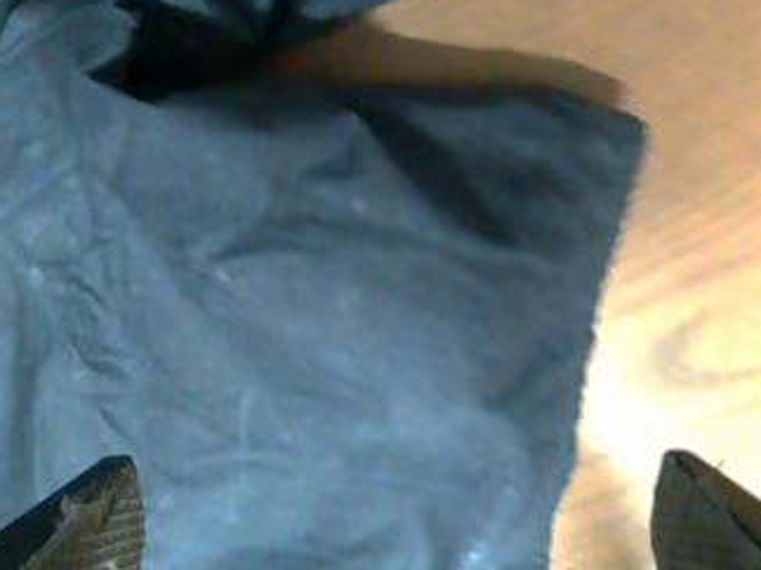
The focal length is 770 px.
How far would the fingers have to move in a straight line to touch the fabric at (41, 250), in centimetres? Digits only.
24.2
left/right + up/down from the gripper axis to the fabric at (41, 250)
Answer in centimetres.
left 13.7, then down 5.5
